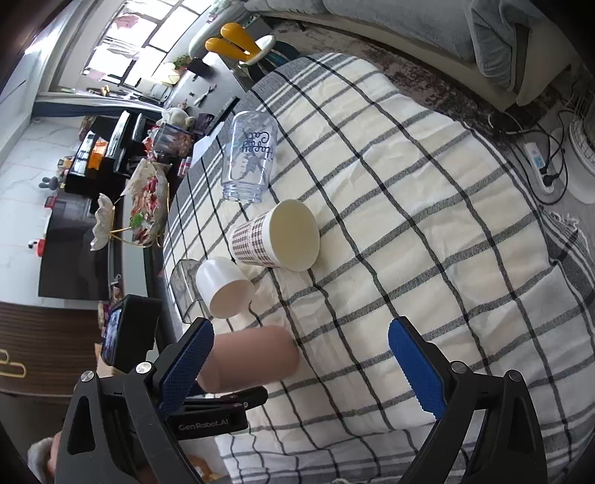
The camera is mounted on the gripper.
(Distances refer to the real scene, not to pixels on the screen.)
The point at (424,274) lies at a distance from the point at (313,215) of about 5.4 in.
The point at (424,274) appears at a camera distance of 7.2 in.
Measured from the camera, the point at (159,239) is 29.2 in away.
From the lens, the point at (313,215) is about 10.2 in away.
From the camera's viewpoint, the closer of the point at (153,142) and the point at (389,97) is the point at (389,97).
The camera sees the point at (183,274) at a depth of 12.9 in.
